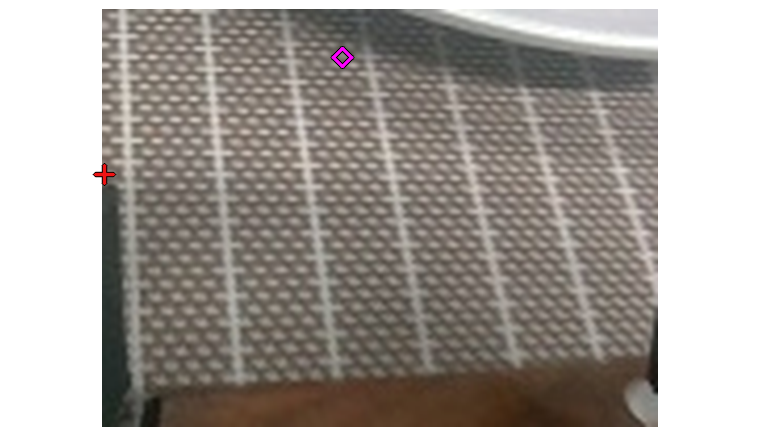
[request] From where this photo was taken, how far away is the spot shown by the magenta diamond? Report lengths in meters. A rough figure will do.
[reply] 0.15 m
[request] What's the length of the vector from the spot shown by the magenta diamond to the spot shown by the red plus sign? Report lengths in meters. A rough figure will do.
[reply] 0.04 m
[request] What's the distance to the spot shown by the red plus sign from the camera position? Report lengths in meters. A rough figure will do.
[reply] 0.13 m
